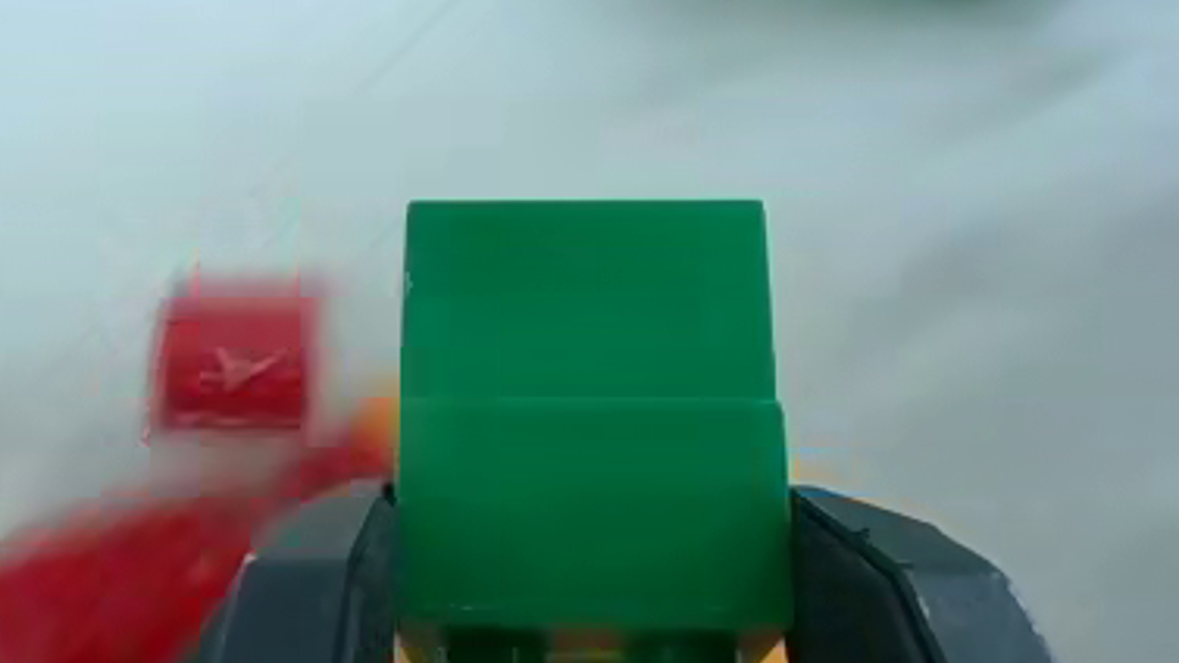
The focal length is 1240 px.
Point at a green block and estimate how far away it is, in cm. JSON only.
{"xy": [592, 464], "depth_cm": 9.8}
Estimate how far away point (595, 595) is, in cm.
9.6
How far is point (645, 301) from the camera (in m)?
0.104
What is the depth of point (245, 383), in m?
0.249
